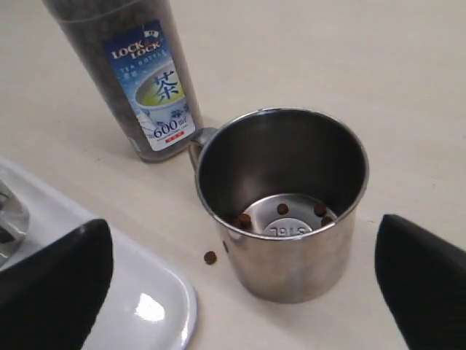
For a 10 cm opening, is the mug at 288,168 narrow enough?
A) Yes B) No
A
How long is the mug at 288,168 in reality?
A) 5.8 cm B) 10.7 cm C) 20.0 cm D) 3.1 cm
B
